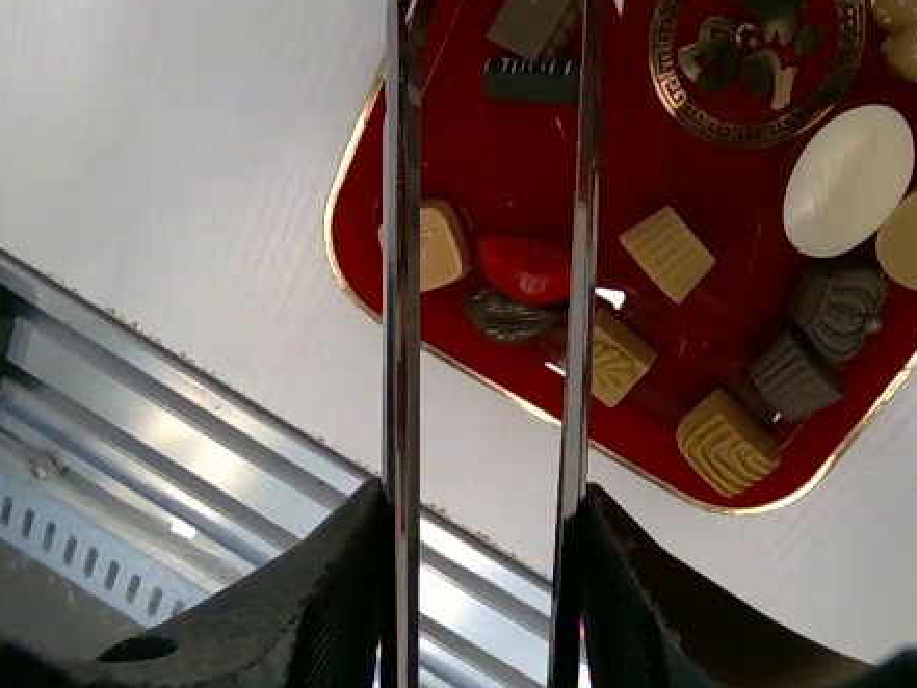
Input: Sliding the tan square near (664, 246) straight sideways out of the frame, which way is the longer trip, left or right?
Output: Left.
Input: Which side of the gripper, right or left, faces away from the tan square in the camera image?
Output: Left.
